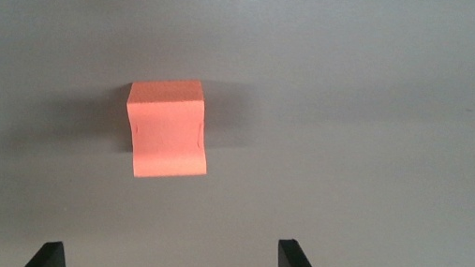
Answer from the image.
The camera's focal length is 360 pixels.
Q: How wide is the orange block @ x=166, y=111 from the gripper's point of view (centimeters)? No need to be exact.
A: 6 cm.
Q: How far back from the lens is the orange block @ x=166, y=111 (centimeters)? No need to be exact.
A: 28 cm.
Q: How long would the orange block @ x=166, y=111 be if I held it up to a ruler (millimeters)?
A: 80 mm.
